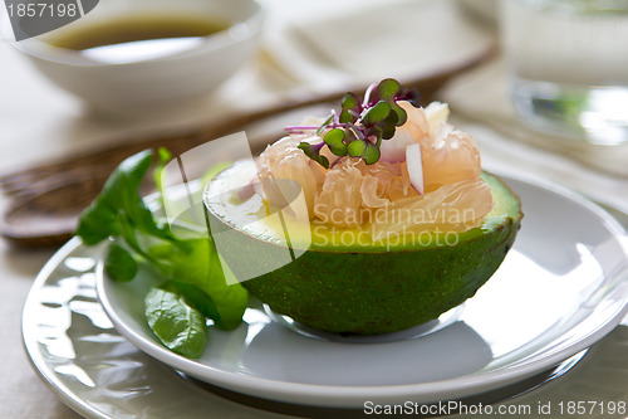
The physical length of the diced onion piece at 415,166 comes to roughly 1.6 cm.
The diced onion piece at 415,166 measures 0.4 cm across.
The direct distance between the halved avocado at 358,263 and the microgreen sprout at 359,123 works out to 4.8 cm.
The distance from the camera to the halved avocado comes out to 38.0 cm.
